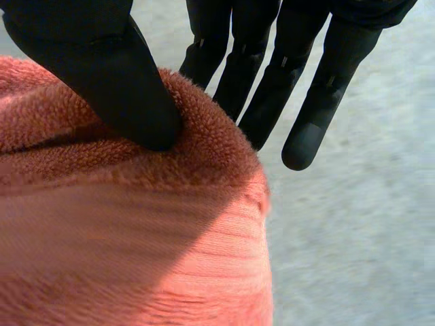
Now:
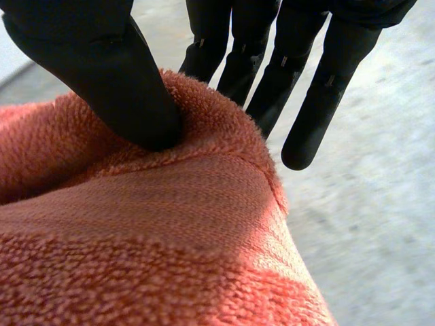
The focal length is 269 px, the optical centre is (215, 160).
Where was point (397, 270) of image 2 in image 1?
[373, 183]
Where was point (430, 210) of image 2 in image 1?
[418, 132]
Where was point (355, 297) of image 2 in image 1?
[331, 203]
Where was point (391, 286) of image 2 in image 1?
[365, 196]
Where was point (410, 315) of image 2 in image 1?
[375, 219]
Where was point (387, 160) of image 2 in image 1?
[389, 80]
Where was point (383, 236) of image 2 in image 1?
[368, 152]
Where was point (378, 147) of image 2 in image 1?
[383, 66]
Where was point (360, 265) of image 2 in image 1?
[341, 176]
